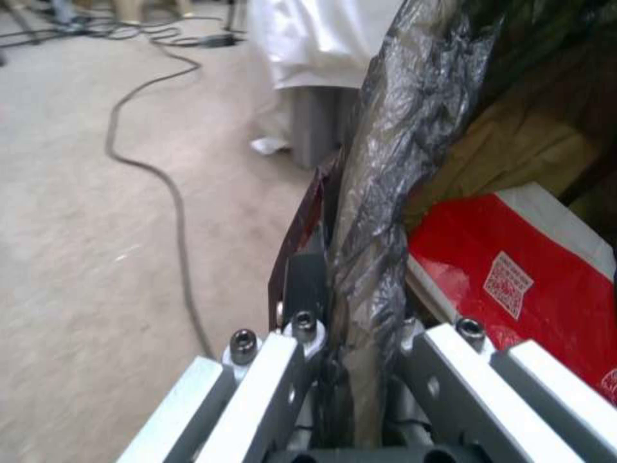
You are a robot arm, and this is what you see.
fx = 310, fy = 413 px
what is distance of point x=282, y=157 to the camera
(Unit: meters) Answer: ~0.838 meters
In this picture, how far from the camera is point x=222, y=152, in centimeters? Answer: ~83.9 centimeters
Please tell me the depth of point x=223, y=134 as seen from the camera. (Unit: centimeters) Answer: ~90.0 centimeters
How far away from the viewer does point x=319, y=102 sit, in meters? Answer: ~0.744 meters
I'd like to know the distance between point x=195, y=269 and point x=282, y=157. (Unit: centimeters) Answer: ~35.7 centimeters
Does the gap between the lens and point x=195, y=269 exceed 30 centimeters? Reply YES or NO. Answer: YES
